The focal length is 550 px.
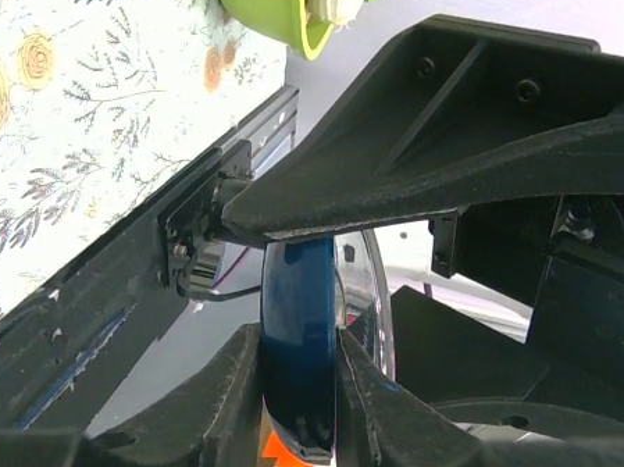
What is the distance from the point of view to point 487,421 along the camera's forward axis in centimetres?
17.1

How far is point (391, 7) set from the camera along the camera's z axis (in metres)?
0.679

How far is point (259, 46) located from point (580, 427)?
507 millimetres

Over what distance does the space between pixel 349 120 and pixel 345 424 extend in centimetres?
8.0

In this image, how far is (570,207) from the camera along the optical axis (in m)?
0.166

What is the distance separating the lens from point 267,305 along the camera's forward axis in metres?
0.124

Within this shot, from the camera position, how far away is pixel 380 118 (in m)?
0.146

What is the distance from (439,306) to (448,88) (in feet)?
0.297

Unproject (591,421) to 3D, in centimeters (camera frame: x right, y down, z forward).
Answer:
(8.6, 5.8, 16.4)

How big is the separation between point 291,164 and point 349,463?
0.073 meters

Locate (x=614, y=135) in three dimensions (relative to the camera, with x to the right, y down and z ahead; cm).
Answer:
(6.1, -2.0, 11.2)

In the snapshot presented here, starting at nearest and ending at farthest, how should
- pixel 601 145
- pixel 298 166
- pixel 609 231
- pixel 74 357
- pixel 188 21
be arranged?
1. pixel 601 145
2. pixel 298 166
3. pixel 609 231
4. pixel 74 357
5. pixel 188 21

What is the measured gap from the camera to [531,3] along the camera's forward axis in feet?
2.111

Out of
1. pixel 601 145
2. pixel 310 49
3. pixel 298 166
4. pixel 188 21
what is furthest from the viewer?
pixel 310 49

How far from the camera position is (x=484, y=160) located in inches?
4.67

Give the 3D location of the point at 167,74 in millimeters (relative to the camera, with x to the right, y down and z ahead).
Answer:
(-103, -113, 396)

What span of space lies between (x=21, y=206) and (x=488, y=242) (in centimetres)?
22.1

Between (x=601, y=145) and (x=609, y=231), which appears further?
(x=609, y=231)

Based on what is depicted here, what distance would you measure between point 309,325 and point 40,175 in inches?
8.63

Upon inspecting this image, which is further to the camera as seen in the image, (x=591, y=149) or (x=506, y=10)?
(x=506, y=10)

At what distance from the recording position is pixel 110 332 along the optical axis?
1.250 feet

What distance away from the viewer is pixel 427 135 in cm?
13.6

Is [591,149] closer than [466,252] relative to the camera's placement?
Yes
